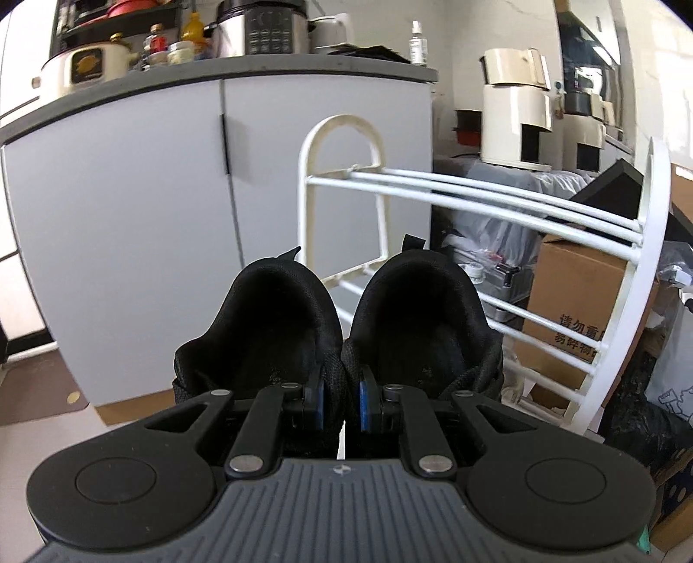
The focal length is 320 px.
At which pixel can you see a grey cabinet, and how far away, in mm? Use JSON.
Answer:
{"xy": [173, 217], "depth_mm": 552}

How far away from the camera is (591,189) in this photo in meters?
0.503

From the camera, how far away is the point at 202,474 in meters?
0.052

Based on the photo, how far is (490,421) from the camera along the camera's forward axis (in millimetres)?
75

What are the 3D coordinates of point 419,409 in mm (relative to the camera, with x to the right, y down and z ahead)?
(20, 31, 80)

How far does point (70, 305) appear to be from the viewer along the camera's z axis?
0.503 meters

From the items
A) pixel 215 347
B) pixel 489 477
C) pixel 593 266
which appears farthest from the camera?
pixel 593 266

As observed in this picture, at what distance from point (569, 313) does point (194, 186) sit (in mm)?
797

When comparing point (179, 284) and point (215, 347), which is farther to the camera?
point (179, 284)

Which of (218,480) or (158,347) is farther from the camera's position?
(158,347)

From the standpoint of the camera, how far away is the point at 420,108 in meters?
0.677

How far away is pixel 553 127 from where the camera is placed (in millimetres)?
836

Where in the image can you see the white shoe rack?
(477, 195)

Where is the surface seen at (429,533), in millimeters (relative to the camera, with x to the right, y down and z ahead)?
(13, 38, 39)

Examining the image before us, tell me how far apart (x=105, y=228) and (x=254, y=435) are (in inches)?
24.99

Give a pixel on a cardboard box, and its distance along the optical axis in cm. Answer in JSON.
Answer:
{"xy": [581, 299], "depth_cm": 52.1}

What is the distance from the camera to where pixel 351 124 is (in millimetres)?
439

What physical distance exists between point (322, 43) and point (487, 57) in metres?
0.494

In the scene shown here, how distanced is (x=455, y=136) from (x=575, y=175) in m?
0.493

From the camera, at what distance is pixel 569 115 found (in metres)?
0.904
